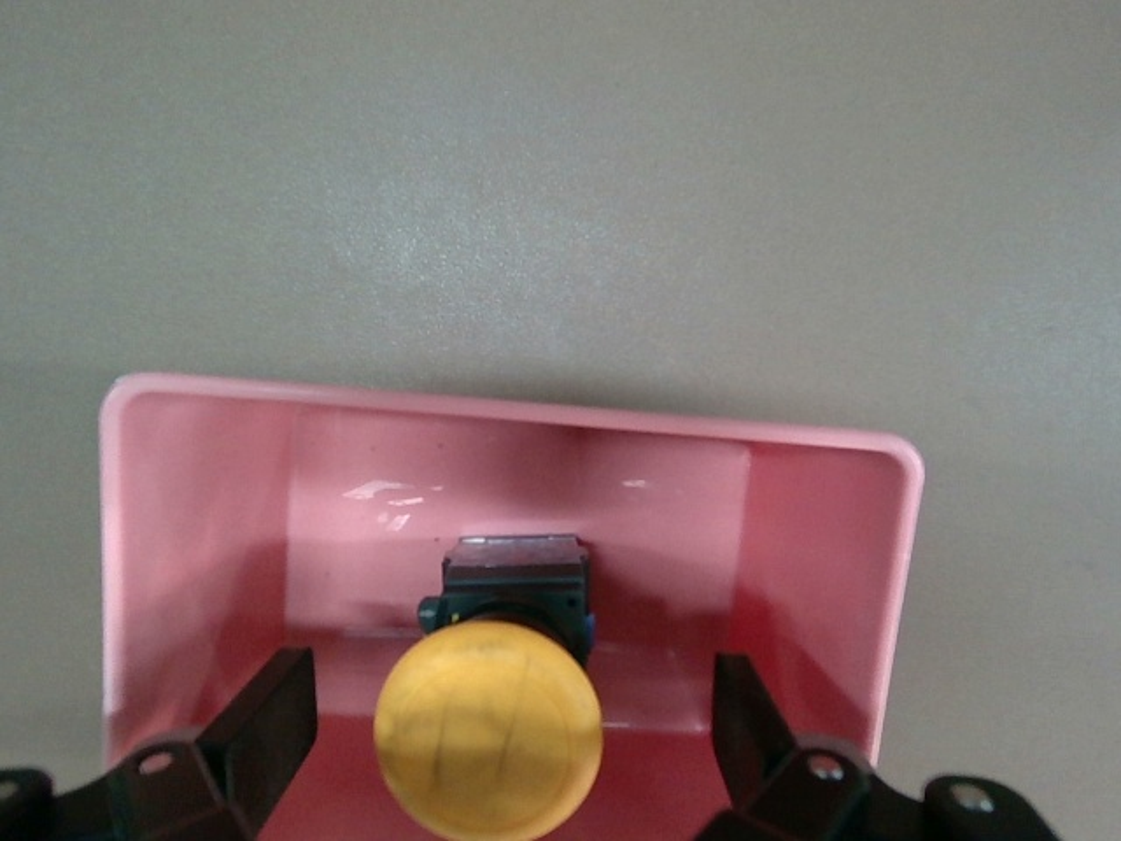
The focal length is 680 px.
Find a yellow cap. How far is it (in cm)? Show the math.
Position in the image: (487, 722)
Opposite edges: (373, 730), (601, 730)
Size in pixels = 601 − 373 = 228 px
Physical size ≈ 3.8 cm
Distance from the camera = focal length × physical size / size in pixels = 680 × 3.8 / 228 = 11.3 cm
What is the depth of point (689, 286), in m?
0.19
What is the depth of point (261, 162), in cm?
17.6
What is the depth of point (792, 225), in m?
0.19
